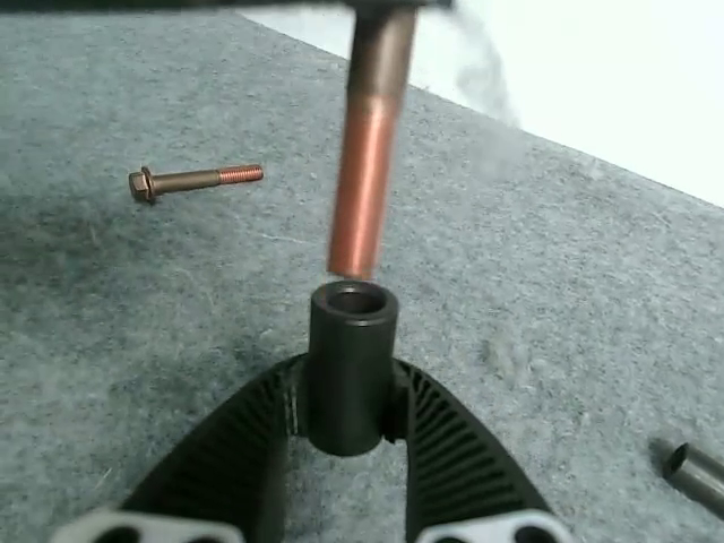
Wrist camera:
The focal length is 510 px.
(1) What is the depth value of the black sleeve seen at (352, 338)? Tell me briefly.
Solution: Close to 0.096 meters.
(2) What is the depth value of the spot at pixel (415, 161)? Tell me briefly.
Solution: Close to 0.364 meters.
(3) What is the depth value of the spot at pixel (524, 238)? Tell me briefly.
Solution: Close to 0.321 meters.
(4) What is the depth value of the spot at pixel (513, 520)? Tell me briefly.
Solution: Close to 0.073 meters.
